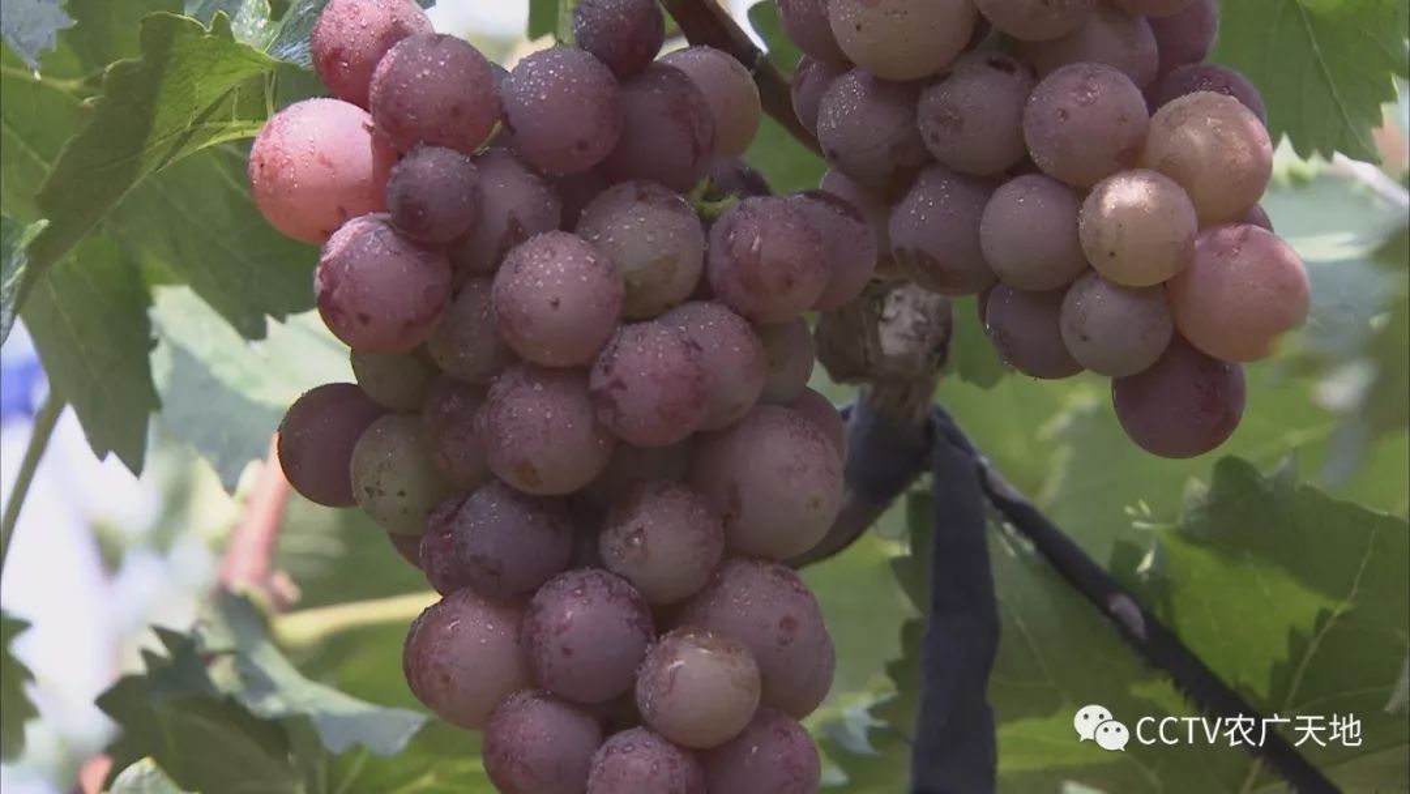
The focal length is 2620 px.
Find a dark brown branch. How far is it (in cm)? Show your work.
Location: (885, 401)
Endpoints: (855, 542), (900, 282)
Size in the image = √((900 − 855)² + (542 − 282)²) = 264 px
Real size ≈ 5.5 cm
Distance from the camera = focal length × real size ÷ size in the image = 2620 × 5.5 ÷ 264 = 54.6 cm
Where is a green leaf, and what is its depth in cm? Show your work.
Location: (153, 124)
Endpoints: (25, 282), (236, 42)
Size in the image = √((236 − 25)² + (282 − 42)²) = 320 px
Real size ≈ 5.4 cm
Distance from the camera = focal length × real size ÷ size in the image = 2620 × 5.4 ÷ 320 = 44.2 cm
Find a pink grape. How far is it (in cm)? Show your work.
Location: (763, 619)
Endpoints: (710, 579), (816, 665)
Size in the image = √((816 − 710)² + (665 − 579)²) = 136 px
Real size ≈ 2.1 cm
Distance from the camera = focal length × real size ÷ size in the image = 2620 × 2.1 ÷ 136 = 40.5 cm
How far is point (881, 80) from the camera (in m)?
0.438
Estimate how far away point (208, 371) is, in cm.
67.8
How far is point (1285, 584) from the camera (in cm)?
58.4
